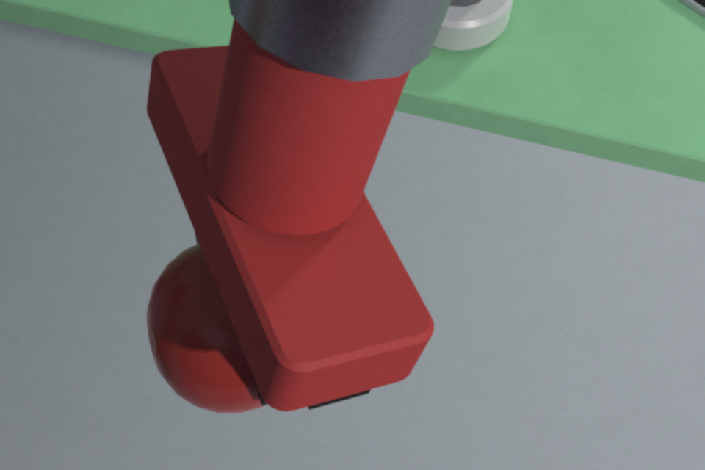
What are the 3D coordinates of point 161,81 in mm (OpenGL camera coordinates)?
(-66, 53, -316)

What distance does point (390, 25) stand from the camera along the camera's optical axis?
0.219 m

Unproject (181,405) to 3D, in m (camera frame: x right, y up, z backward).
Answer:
(-0.288, -0.286, -1.540)

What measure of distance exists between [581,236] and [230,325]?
1.481m

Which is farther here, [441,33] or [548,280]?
[548,280]

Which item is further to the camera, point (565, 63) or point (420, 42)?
point (565, 63)

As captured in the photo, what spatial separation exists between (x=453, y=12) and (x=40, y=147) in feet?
4.106

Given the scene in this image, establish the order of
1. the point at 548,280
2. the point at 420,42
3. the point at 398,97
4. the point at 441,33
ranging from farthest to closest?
1. the point at 548,280
2. the point at 441,33
3. the point at 398,97
4. the point at 420,42

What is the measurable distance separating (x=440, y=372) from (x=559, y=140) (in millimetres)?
868

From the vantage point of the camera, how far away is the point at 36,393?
154.5 cm

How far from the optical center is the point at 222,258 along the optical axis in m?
0.286

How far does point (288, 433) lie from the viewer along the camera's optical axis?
1518 mm

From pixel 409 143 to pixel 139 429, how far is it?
757mm

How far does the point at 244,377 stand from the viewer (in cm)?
33.1

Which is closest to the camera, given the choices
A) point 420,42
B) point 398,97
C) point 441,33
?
point 420,42

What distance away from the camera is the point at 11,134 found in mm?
1824

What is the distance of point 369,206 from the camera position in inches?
11.86

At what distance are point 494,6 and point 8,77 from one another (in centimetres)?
140.4

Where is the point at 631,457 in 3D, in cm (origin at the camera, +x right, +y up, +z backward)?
(46.0, -36.7, -150.8)

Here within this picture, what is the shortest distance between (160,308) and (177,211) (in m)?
1.427

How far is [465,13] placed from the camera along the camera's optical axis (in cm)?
77.3

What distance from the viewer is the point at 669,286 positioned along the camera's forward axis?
1.675m

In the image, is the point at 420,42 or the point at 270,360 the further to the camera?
the point at 270,360
